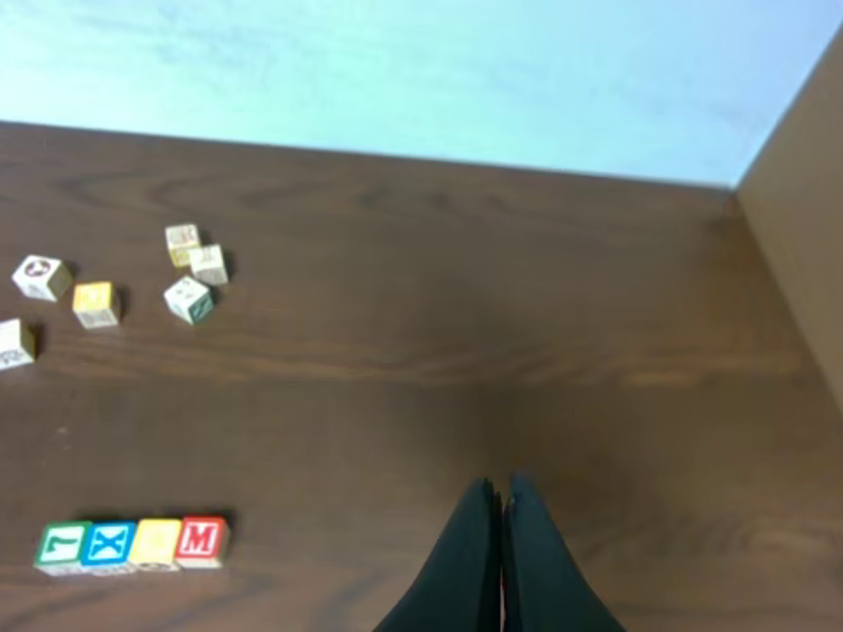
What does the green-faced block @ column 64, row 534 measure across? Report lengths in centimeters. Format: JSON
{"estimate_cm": 2.9}
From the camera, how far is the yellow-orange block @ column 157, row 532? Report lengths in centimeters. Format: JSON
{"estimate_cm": 42.8}
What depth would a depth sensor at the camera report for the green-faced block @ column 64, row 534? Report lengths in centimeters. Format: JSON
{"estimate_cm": 41.6}
